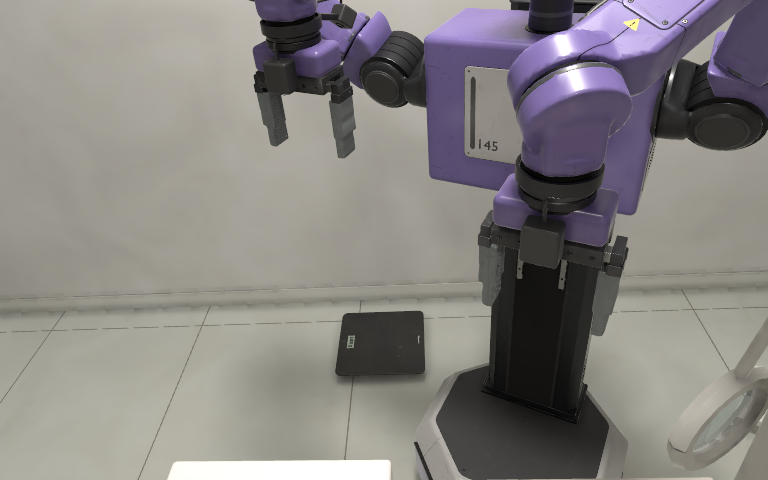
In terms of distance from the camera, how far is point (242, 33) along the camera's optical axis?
1.649 meters

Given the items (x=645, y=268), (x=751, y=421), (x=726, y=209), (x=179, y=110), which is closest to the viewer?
(x=751, y=421)

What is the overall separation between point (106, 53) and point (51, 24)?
0.525 ft

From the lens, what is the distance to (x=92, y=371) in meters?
2.028

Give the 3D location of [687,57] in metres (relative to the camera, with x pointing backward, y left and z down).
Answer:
(-1.644, -0.870, -0.523)

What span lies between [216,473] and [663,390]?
5.123ft

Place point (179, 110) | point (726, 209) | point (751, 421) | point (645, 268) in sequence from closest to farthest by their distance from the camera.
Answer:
point (751, 421) < point (179, 110) < point (726, 209) < point (645, 268)

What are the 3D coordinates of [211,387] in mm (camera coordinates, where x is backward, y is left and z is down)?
(-1925, 579, 495)

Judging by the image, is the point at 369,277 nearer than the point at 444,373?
No

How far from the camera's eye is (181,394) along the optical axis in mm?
1911

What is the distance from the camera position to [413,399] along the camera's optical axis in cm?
181.9

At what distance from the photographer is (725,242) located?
201.3 cm

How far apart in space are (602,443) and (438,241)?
2.956 feet

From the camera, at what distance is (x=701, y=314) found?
2021 mm

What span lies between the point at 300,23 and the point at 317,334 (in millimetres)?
1578

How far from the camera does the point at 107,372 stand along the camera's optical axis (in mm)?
2019

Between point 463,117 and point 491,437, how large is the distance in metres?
0.857

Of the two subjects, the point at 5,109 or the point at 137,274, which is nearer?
the point at 5,109

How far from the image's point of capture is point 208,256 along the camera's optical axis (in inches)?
83.92

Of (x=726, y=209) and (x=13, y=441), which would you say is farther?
(x=726, y=209)

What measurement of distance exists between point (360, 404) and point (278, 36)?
4.607 ft

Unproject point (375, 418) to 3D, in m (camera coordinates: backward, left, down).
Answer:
(-1.772, 0.026, 0.552)

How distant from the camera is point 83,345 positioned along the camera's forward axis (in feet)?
7.022
